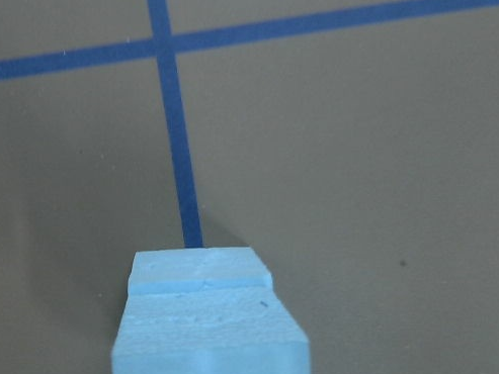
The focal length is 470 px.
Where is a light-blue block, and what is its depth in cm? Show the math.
Pixel: (208, 330)
Edges: (121, 321), (295, 321)
Size in the image = 295 - 121 = 174 px
True size: about 5.2 cm
Depth = focal length * true size / size in the image = 470 * 5.2 / 174 = 14.0 cm
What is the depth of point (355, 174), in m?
0.231
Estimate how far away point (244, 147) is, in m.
0.229
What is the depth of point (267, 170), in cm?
23.0
